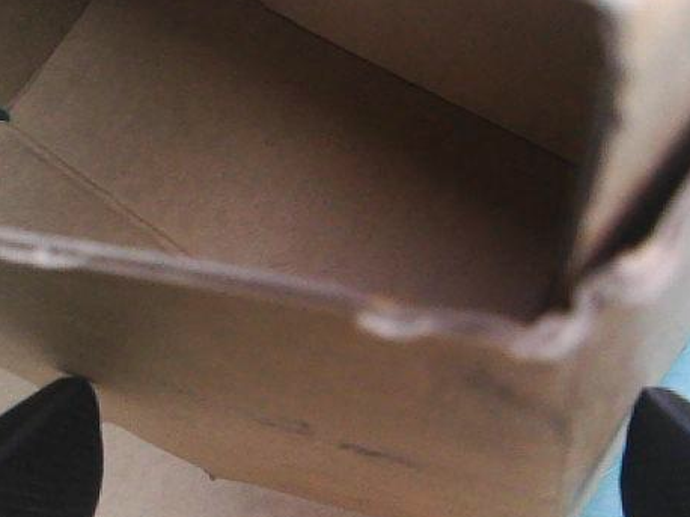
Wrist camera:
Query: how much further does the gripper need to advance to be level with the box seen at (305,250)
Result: Roughly 13.9 centimeters.
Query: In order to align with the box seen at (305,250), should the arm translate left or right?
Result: Left.
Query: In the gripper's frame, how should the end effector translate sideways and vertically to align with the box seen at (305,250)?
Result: Left: 1.9 centimeters and down: 2.3 centimeters.
